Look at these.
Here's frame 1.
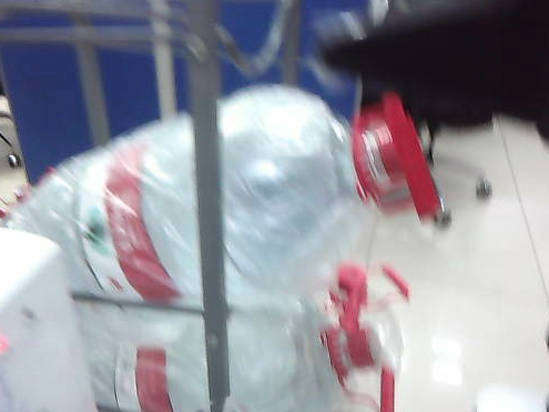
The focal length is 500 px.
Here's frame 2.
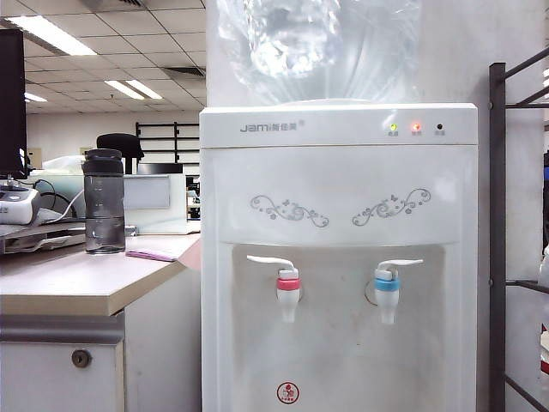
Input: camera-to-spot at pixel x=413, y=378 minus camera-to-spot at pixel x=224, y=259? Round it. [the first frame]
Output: 30 inches.
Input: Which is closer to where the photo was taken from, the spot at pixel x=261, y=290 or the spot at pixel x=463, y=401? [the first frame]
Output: The spot at pixel x=261, y=290.
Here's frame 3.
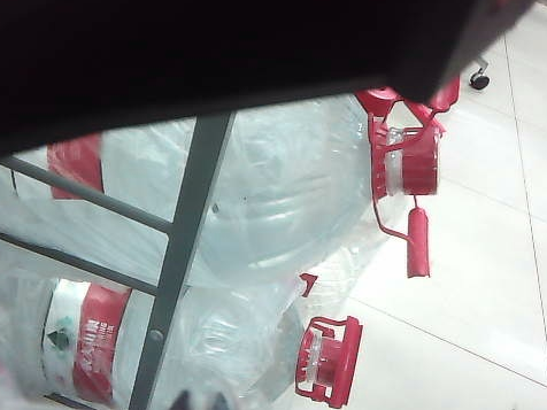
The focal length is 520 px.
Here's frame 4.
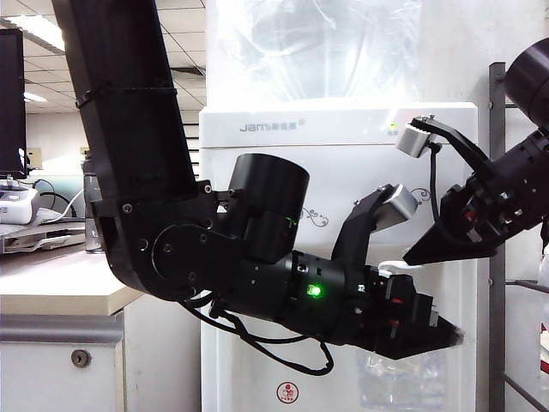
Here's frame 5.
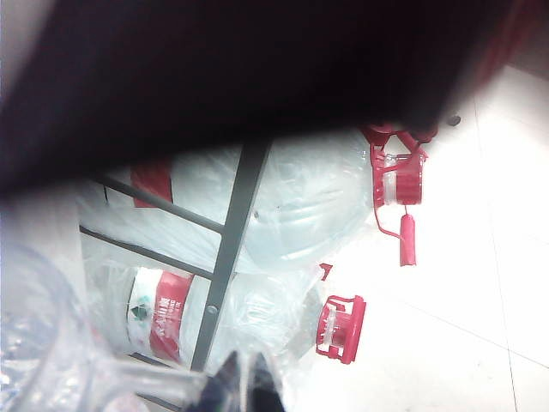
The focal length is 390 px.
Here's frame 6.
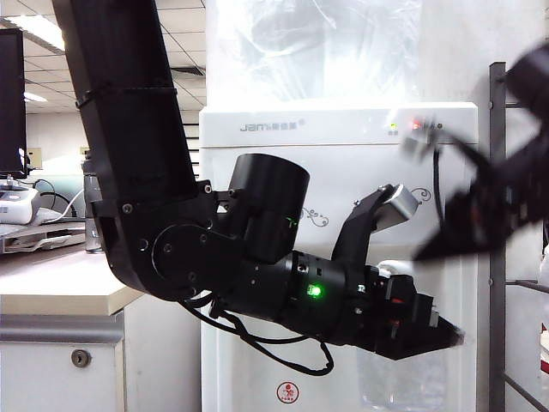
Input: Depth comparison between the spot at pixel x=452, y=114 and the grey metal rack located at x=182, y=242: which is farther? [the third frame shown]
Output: The spot at pixel x=452, y=114.
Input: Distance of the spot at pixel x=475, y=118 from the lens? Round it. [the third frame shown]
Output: 63 inches.
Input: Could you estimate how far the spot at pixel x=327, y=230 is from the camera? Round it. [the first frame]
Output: 20 inches.
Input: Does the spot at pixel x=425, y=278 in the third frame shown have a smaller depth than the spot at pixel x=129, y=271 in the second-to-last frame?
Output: No.
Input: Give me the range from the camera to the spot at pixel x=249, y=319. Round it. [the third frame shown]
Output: 23 inches.
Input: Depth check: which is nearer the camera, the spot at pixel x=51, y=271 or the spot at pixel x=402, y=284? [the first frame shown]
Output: The spot at pixel x=51, y=271.
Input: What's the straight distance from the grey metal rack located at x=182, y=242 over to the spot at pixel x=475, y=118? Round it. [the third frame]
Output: 57 inches.
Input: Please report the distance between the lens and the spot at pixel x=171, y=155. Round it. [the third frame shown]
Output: 15 inches.
